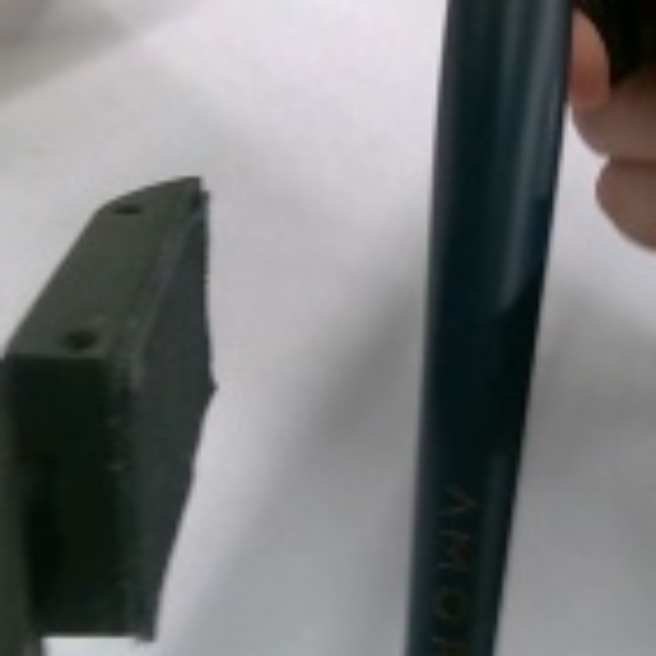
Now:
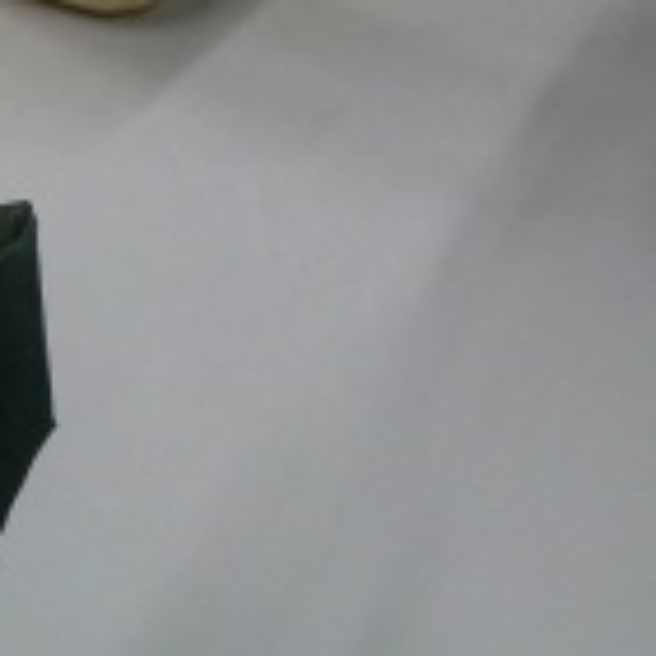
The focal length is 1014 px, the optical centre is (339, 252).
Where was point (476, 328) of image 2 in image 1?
[246, 589]
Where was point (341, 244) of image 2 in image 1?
hidden
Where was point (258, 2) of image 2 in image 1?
[86, 53]
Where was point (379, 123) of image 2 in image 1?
hidden
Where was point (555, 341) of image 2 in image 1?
[336, 627]
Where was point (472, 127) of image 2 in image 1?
[298, 294]
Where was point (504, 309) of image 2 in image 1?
[285, 567]
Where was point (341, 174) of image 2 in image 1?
hidden
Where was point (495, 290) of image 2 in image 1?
[279, 535]
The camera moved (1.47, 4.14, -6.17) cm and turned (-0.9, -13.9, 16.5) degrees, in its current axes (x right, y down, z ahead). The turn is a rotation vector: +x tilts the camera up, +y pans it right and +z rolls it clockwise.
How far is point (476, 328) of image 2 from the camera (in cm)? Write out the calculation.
Match in image 1: (246, 589)
Lens distortion: small
Corrected for the turn = (246, 589) rotated by (0.9, 13.9, -16.5) degrees = (589, 555)
Disparity in y = 555 − 328 = 227 px
Pixels from centre = 555 − 252 = 303 px
Depth = (focal length × move down − pixels from centre × move ahead) ÷ disparity = (1014 × 4.14 − 303 × (-6.17)) ÷ 227 = (4197.96 − (-1869.51)) ÷ 227 = 6067.47 ÷ 227 = 26.7 cm
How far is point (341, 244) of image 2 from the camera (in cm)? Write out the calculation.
Match in image 1: hidden, so can't triangulate
Estimated depth ≈ 28.5 cm
